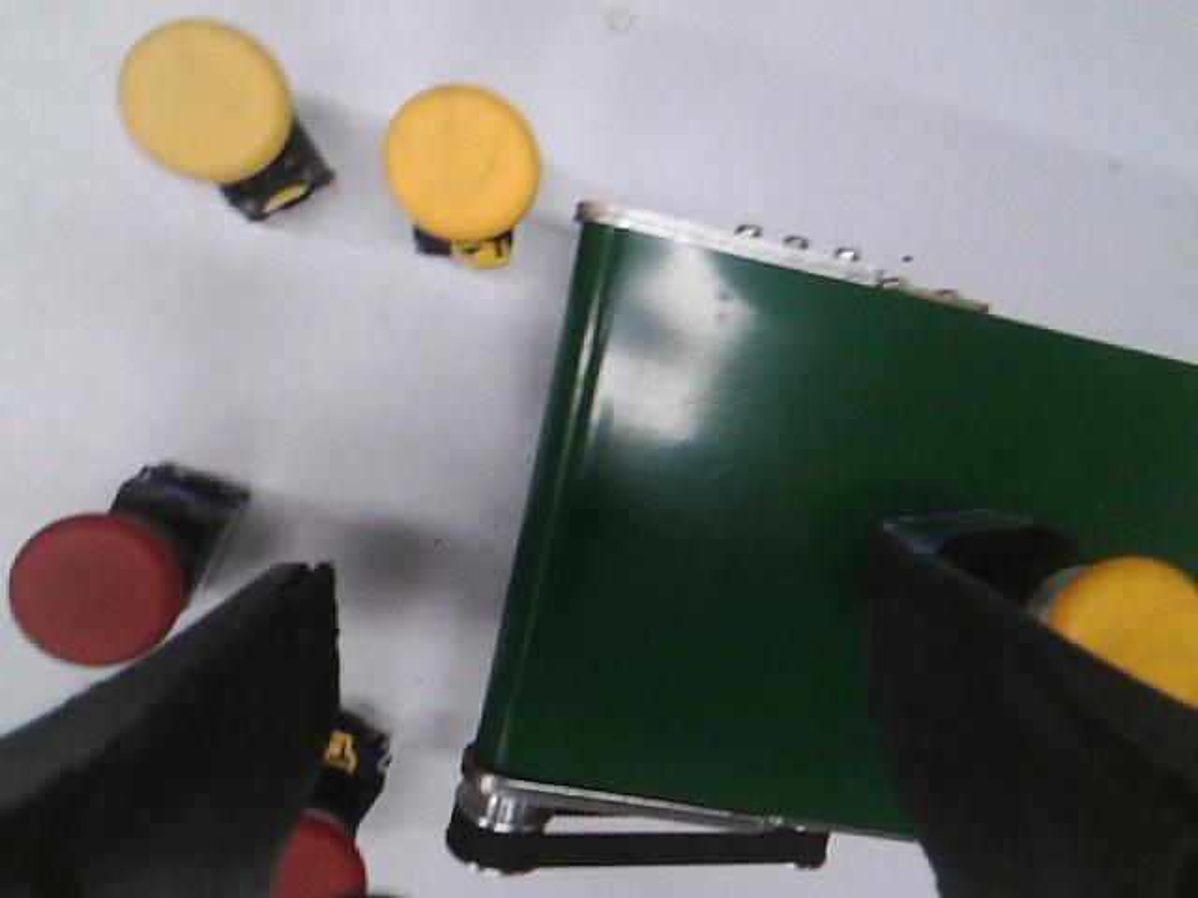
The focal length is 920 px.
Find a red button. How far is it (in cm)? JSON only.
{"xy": [98, 588], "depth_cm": 21.8}
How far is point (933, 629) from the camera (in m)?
0.101
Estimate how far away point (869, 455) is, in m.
0.251
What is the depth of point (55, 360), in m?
0.283
